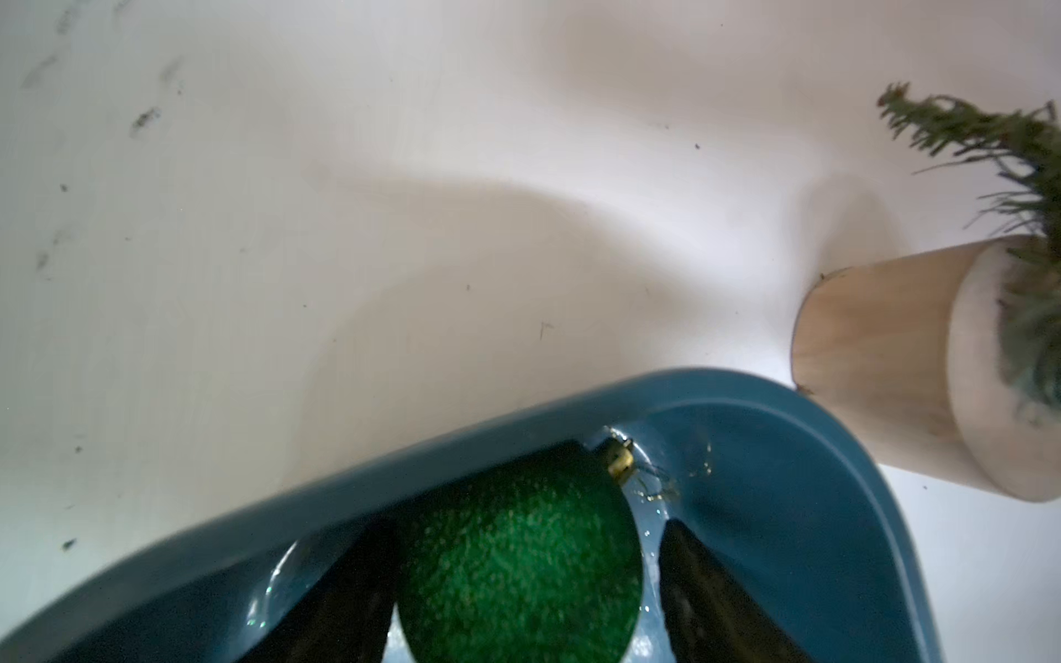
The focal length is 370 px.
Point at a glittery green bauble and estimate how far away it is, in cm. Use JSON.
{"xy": [521, 578], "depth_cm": 8.0}
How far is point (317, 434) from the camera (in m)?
0.11
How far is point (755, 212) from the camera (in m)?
0.14
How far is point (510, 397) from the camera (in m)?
0.12
